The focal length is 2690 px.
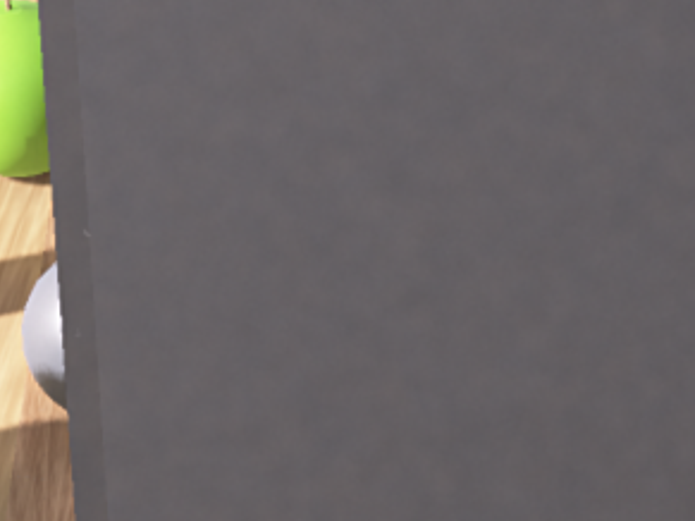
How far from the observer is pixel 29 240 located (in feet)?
3.748

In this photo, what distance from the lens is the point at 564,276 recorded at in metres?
0.503

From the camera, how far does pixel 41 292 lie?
38.83 inches

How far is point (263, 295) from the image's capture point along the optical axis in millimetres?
541

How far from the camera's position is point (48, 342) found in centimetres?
97.7
